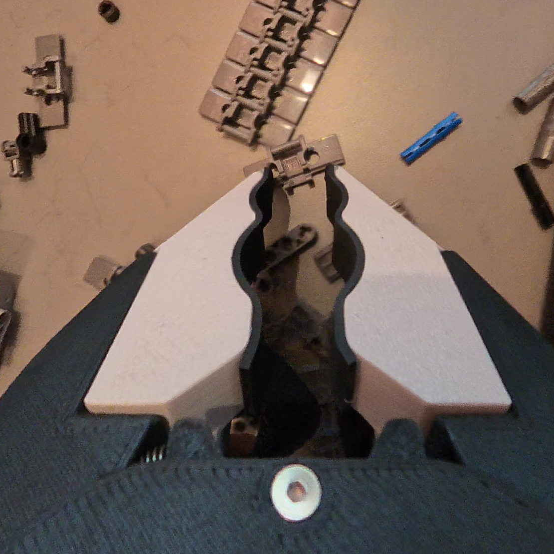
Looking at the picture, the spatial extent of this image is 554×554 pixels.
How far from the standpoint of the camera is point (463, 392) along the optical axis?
0.07 metres

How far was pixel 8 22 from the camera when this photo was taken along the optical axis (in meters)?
0.16

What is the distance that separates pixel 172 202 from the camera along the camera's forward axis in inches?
6.40

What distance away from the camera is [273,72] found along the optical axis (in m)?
0.14

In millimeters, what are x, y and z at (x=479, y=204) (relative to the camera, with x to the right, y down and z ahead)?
(74, -27, 140)

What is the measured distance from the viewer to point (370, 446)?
0.527 ft

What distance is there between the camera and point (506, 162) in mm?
136

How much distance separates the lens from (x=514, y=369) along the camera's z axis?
0.227 ft

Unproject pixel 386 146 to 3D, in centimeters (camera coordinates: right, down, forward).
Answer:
(4.1, -5.0, 14.3)

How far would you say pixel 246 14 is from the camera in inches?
5.66

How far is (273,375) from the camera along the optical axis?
6.38 inches

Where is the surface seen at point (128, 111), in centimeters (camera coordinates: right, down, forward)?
(-6.1, -6.9, 16.0)

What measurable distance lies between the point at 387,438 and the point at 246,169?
116mm

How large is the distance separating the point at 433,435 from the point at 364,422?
9.9cm
